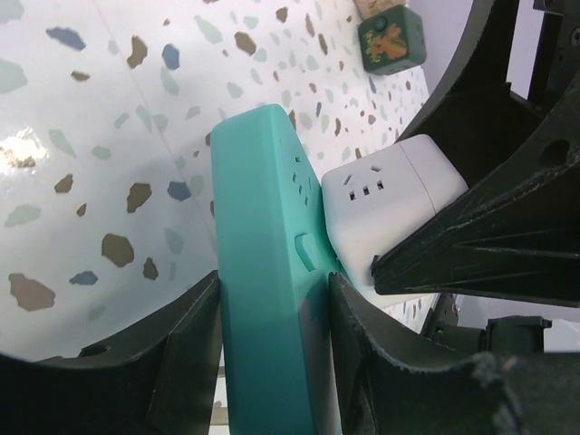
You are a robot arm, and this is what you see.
Could you estimate how far the surface at <0, 240> is from the camera?
1. 0.31 meters 2. 0.66 meters 3. 0.14 meters
=> 3
Could you estimate how far the dark green cube at <391, 41> is from the camera?
1. 0.10 meters 2. 0.38 meters 3. 0.20 meters 4. 0.74 meters
=> 2
Could you estimate how far the surface at <62, 69> is from the camera?
1. 0.17 meters 2. 0.02 meters 3. 0.08 meters 4. 0.04 meters
=> 1
Could you estimate how far the surface at <281, 203> is from the camera?
1. 0.13 meters 2. 0.59 meters 3. 0.28 meters 4. 1.25 meters
=> 1
Could you estimate how far the surface at <153, 270> is from the camera?
1. 0.20 meters 2. 0.43 meters
=> 1
